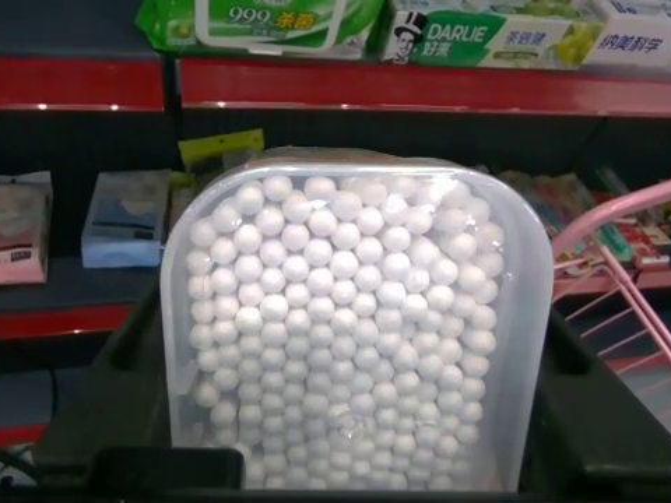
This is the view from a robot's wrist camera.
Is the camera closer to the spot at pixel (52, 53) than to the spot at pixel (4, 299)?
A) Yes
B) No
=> A
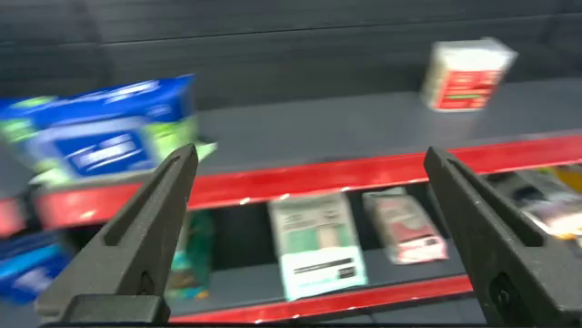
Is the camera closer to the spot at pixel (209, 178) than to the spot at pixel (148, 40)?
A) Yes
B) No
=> A
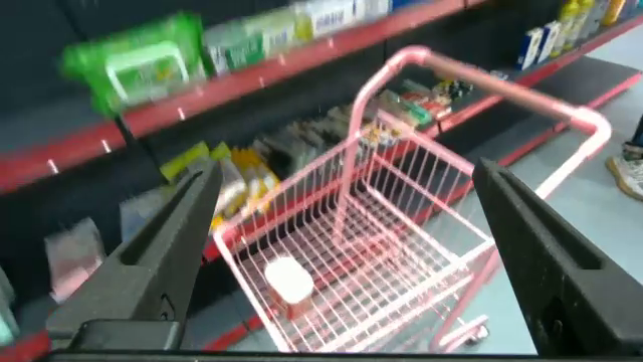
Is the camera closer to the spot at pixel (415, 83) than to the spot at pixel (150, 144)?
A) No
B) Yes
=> A
